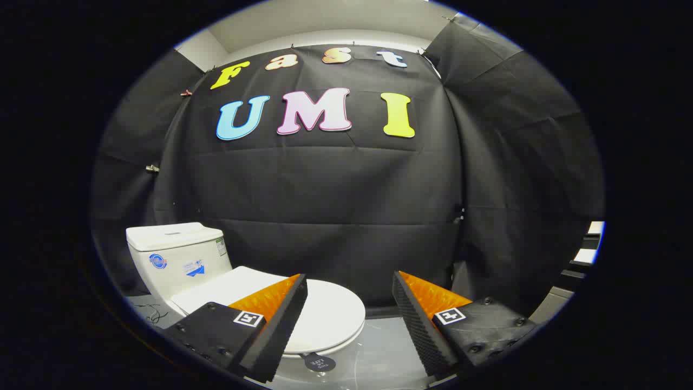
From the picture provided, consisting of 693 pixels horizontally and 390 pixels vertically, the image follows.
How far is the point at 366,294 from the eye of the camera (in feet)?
2.49

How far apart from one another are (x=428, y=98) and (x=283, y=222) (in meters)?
1.11

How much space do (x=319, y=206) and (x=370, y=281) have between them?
1.536 feet

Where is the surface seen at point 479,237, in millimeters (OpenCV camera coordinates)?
(603, 191, 663)

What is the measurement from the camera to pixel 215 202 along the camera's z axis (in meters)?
0.71

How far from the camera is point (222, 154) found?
724 millimetres

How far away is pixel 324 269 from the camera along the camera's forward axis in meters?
0.75

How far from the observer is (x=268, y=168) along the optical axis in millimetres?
749

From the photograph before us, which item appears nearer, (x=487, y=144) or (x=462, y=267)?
(x=487, y=144)

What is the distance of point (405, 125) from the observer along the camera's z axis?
2.611 feet

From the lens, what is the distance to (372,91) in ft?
2.58

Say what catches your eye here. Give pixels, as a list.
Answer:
- pale floor (379,352)

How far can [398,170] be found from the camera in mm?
790

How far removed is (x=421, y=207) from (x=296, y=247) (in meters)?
0.61

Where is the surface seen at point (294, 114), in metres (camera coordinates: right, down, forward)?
(-0.288, -0.507, 0.763)

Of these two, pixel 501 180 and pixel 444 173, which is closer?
pixel 501 180

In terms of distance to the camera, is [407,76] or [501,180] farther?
[407,76]

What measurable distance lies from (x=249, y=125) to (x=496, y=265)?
142.6 centimetres
